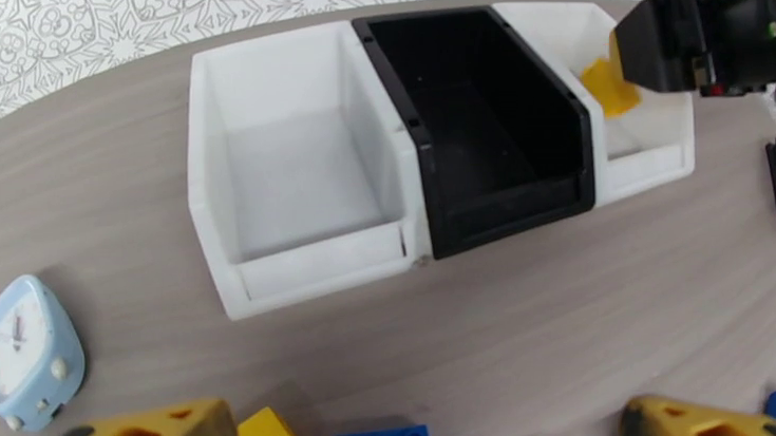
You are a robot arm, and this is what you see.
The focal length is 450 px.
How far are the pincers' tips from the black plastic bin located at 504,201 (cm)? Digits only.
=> 18.2
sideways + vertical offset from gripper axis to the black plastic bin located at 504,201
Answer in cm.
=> right by 4.9; down by 2.5
